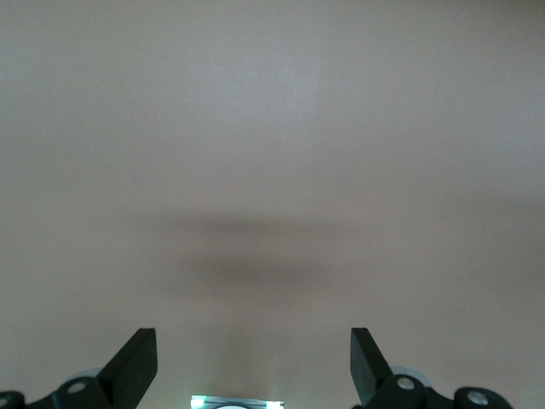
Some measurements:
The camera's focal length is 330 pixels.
What is the direct line distance between the surface at (x=343, y=333) and the surface at (x=133, y=233) (cm)? 44.5 centimeters.
How distant is the surface at (x=255, y=152) from the surface at (x=84, y=218) (cm)? 32.8 centimeters.
how far is the surface at (x=392, y=327) from the surface at (x=371, y=111) in real life
In cm, please. 41.9 centimeters.
Work out how far the surface at (x=255, y=152) is from the camera's viewpoint. In cm, please. 57.3 centimeters.
Which is closer: the surface at (x=343, y=333), the surface at (x=371, y=111)? The surface at (x=371, y=111).
